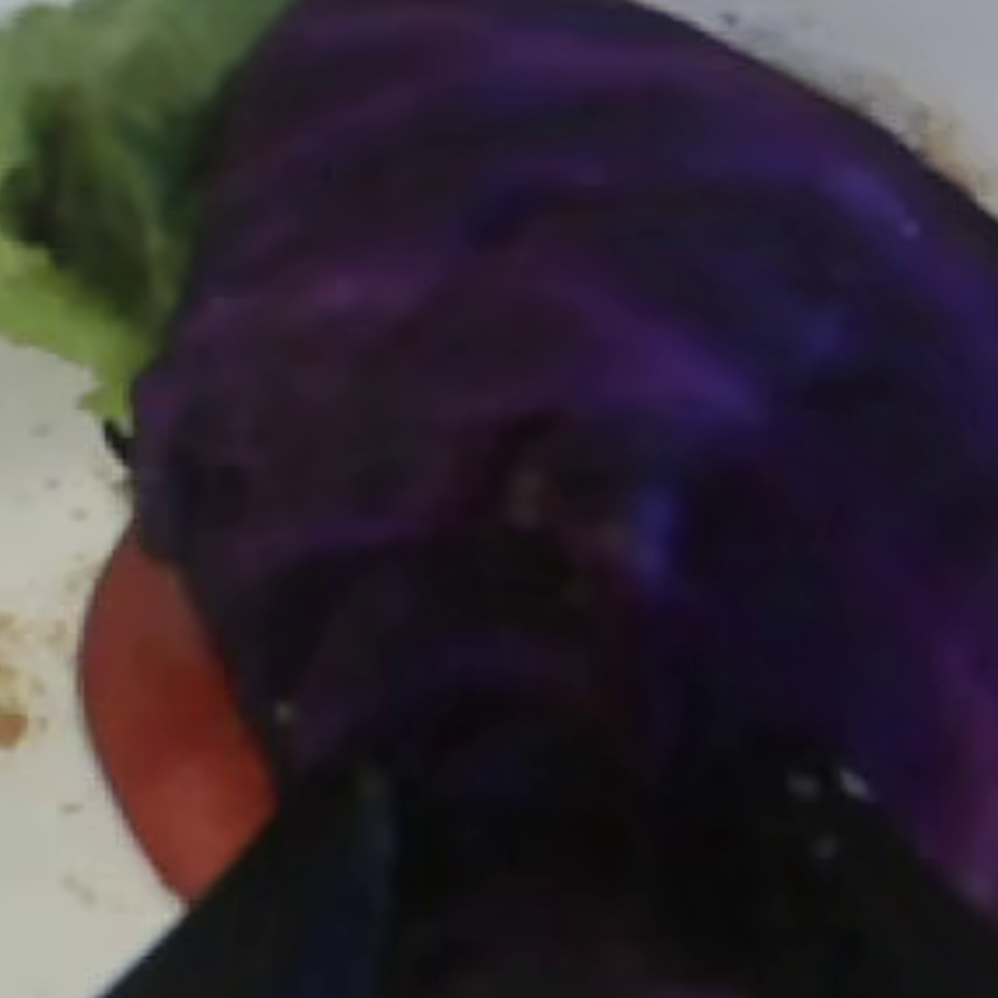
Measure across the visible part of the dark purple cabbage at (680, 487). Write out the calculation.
True size ~ 6.4 cm
Edge pixels: (406, 885), (909, 156)
Size in the image = sqrt((909 - 406)**2 + (885 - 156)**2) = 886 px
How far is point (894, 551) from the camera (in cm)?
11.3
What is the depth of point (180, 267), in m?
0.134
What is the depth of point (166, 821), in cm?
14.1
